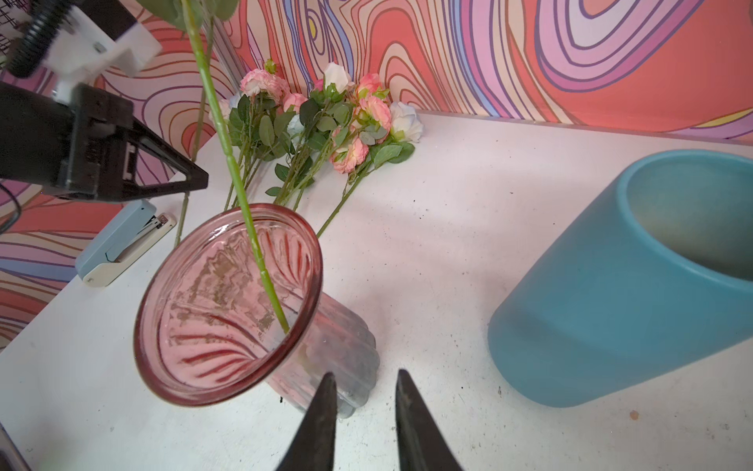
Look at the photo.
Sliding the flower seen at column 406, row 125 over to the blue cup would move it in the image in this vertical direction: down.
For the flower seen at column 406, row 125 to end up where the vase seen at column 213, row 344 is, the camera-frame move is 16.0 cm left, 23.7 cm down and 31.5 cm back.
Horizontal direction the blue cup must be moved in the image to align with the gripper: left.
